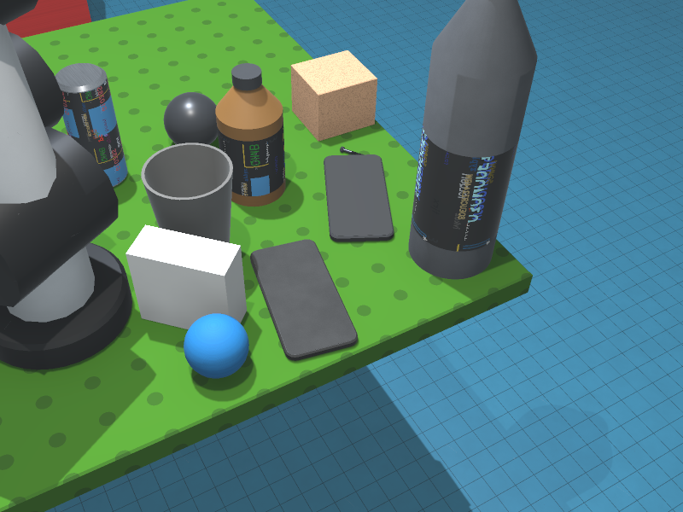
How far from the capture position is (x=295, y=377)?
69.0 cm

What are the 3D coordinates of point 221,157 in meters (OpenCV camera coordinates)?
(-0.114, -0.094, 0.735)

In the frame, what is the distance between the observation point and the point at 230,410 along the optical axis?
0.667 m

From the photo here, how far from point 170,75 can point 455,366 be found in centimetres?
95.3

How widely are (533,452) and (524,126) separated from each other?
1.134 m

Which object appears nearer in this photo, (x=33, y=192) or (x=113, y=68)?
(x=33, y=192)

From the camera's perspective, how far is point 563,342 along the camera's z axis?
175.3 centimetres

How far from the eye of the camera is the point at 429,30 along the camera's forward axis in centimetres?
274.8

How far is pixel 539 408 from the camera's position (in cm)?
162.6

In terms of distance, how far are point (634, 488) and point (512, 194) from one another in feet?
2.889

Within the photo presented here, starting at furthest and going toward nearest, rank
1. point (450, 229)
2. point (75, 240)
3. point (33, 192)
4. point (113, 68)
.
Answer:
point (113, 68)
point (450, 229)
point (75, 240)
point (33, 192)

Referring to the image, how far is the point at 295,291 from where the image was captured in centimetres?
75.2

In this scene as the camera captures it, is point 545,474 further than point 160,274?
Yes

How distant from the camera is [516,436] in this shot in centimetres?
157.6

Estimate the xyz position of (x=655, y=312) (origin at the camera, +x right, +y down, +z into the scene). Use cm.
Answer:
(74.3, 13.4, 182.4)

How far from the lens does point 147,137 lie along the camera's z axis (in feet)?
3.068

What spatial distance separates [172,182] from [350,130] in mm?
276
